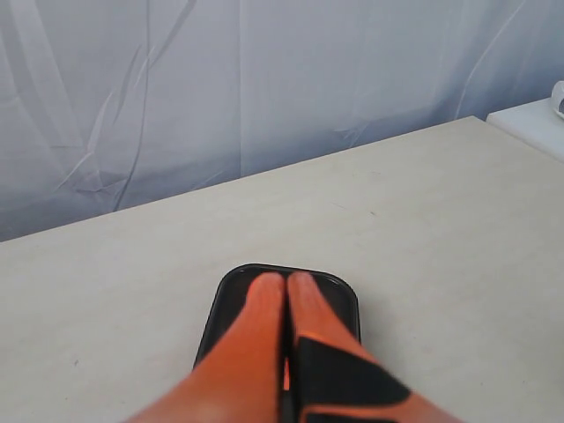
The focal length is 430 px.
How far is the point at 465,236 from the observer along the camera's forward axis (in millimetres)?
686

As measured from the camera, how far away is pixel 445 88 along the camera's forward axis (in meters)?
1.003

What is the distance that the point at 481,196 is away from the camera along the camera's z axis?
2.555 ft

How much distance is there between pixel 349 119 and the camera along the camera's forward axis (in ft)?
2.974

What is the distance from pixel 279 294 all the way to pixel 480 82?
110.7 cm

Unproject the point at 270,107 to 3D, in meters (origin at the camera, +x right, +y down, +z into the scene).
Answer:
(-0.020, -0.153, 0.789)

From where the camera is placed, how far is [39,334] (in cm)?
49.9

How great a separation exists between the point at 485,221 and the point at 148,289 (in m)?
0.536

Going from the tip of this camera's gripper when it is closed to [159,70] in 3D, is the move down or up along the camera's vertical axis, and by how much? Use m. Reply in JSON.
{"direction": "up", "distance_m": 0.213}

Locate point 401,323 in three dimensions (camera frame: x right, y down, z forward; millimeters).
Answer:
(150, 164, 543)

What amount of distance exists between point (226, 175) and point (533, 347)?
21.92 inches

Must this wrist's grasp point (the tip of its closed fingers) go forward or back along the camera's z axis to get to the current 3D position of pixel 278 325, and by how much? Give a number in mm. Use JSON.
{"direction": "back", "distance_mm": 31}

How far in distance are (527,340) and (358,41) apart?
54.7 cm

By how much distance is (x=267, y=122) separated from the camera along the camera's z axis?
0.805 metres

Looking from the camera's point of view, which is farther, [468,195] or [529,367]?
[468,195]

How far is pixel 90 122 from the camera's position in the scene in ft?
2.120

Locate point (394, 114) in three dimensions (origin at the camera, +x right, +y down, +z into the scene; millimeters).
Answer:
(252, -173, 968)

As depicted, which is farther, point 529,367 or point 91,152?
point 91,152

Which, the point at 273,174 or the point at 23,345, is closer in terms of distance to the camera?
the point at 23,345

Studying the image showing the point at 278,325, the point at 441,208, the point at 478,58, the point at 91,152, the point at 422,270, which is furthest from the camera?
the point at 478,58

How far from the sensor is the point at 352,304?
499 millimetres

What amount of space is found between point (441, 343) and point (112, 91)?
558mm

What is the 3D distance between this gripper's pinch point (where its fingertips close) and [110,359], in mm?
433

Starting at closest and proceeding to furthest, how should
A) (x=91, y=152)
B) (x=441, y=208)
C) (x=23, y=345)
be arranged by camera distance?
(x=23, y=345) → (x=91, y=152) → (x=441, y=208)

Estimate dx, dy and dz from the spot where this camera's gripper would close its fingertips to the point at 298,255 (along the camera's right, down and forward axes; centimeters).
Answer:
(2.4, 6.0, 50.9)

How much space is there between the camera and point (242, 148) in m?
0.813
